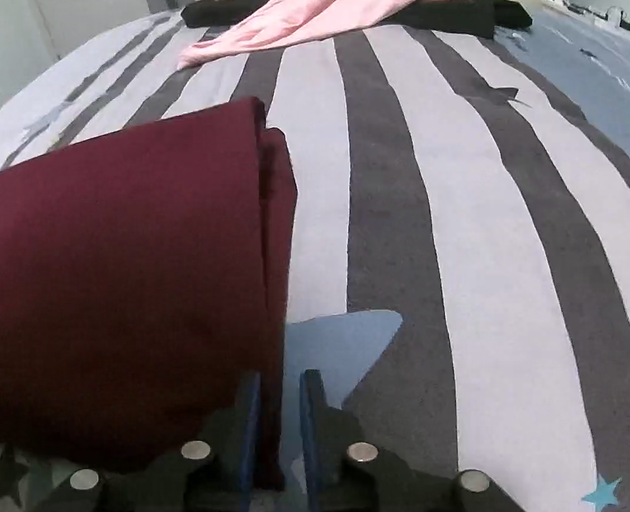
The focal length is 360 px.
Query: Along the viewing direction, how far away is pixel (251, 443)? I need it in centimeters. Digits only.
Result: 7.9
Query: In this picture, how far from the camera is pixel (477, 131)? I need it in centimeters. Digits only.
Result: 23.2
Query: In this image, is pixel (133, 125) over 17 centimetres away from the camera?
Result: yes
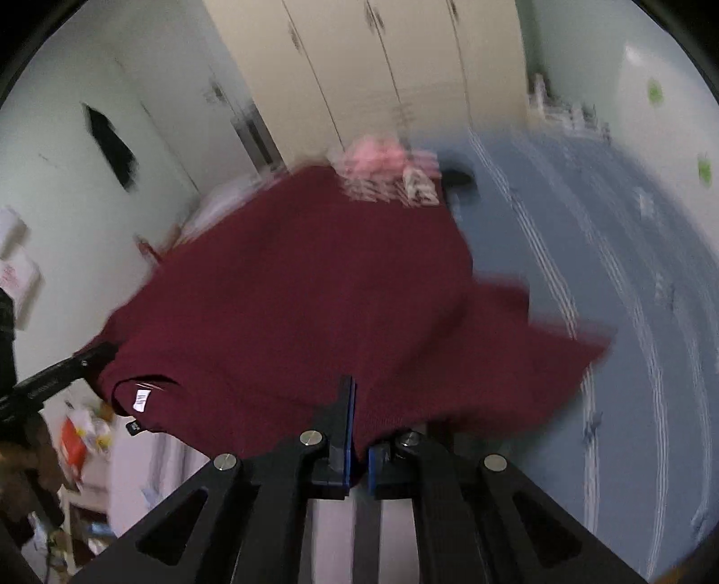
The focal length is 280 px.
Query: Along the viewing direction, how far away is pixel (324, 92)? I need it in centimeters. Digits only.
Result: 121.5
Query: In this picture, how far from the camera is pixel (180, 159)? I need it in centimeters. Digits only.
Result: 197.1
Query: In this image, is pixel (376, 105) over 310 centimetres away from the camera?
Result: no
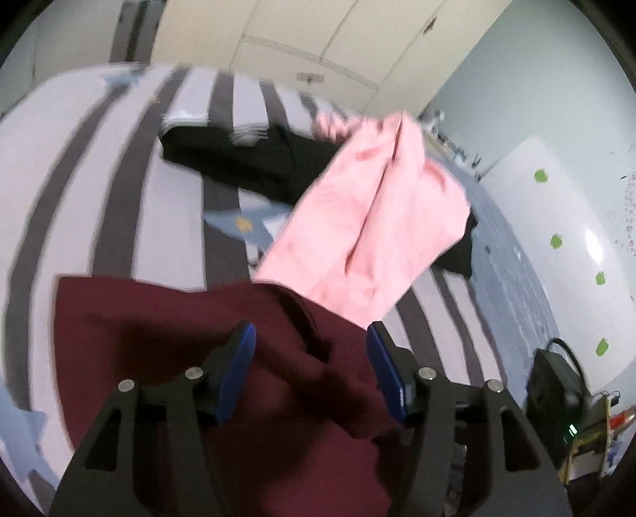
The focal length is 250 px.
Query: Along the viewing direction, how far away is pixel (384, 218)? I need it in centimeters. Digits only.
Result: 23.6
Query: In this picture, how far from the camera is pixel (247, 133)? I need it in centimeters. Digits only.
Result: 23.5
Query: In this image, is pixel (156, 102) over 10 centimetres away from the camera?
Result: yes
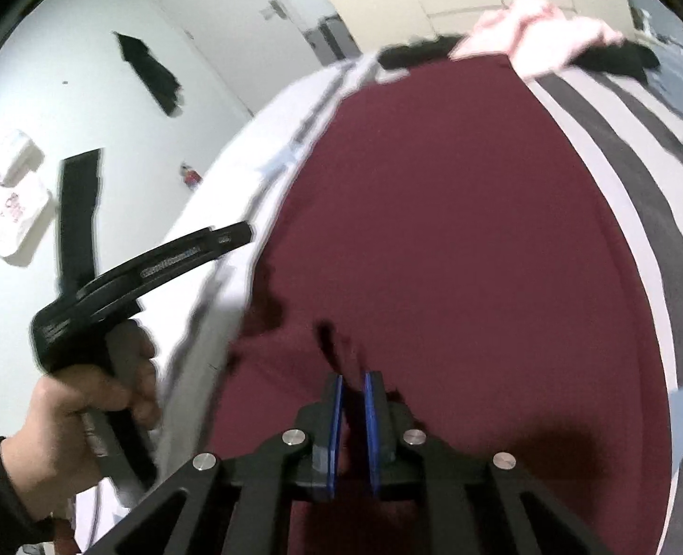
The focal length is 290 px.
Query: Along the viewing direction, how far away is pixel (516, 237)? I need it in centimeters. Digits only.
Result: 13.7
Query: In this picture, how far from the camera is pixel (501, 221)? I need it in centimeters. Digits only.
Result: 14.7
Query: In this image, is pixel (147, 464) over 5 centimetres away from the camera?
Result: yes
